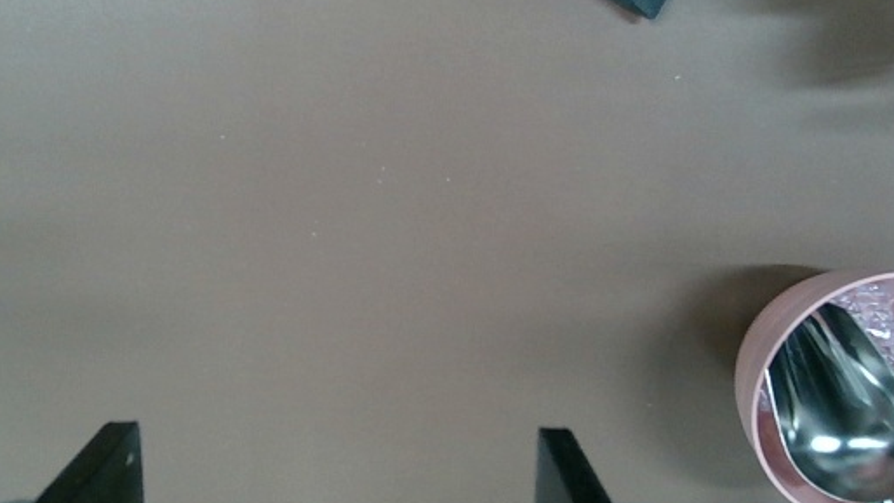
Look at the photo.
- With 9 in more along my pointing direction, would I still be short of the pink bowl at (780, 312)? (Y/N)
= Y
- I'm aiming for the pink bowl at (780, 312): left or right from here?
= right
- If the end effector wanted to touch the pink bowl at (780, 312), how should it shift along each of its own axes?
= right 11.9 in, down 2.5 in and forward 12.7 in
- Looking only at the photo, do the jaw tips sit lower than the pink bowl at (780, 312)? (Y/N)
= Y
